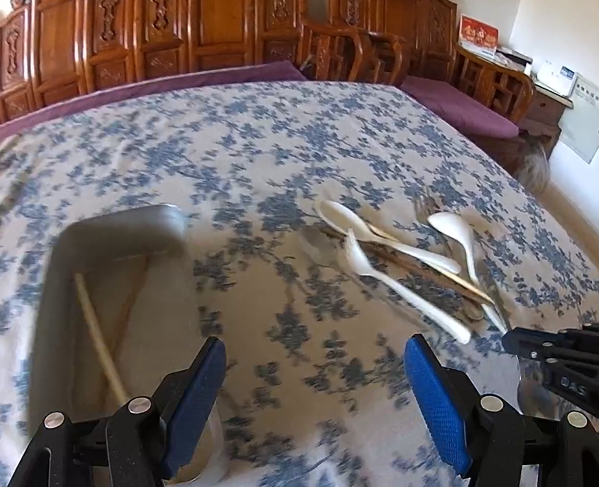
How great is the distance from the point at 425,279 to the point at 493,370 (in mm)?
108

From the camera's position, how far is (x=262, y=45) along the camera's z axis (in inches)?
44.26

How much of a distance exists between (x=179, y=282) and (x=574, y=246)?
53.0 centimetres

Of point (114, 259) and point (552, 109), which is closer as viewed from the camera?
point (114, 259)

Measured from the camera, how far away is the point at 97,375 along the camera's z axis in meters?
0.190

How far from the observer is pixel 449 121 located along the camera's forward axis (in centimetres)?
91.5

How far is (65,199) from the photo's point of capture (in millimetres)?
329

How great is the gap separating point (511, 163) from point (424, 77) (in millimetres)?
611

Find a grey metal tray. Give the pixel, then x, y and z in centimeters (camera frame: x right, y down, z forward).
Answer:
(58, 280), at (-19.5, 2.7, 20.2)

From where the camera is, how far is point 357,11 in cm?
113.0

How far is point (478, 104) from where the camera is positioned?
111.7cm

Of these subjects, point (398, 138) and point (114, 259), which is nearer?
point (114, 259)

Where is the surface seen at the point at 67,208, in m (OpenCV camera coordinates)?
(-0.288, -0.046, 0.317)

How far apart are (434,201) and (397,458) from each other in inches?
12.02

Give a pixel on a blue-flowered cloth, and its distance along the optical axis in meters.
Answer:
(265,156), 0.407 meters

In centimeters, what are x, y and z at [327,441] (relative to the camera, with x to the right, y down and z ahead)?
(1.7, 12.8, 17.8)

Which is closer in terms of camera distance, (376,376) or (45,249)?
(376,376)

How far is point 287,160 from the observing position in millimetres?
411

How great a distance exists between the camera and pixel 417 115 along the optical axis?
1.993 ft
